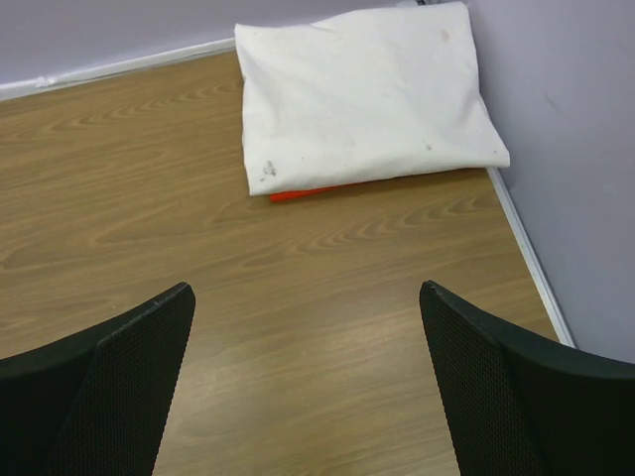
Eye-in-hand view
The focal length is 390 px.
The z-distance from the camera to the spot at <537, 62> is thirty-seven centimetres.
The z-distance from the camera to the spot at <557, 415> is six centimetres.
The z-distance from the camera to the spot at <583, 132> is thirty-three centimetres.
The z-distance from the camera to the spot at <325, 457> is thirty-four centimetres.
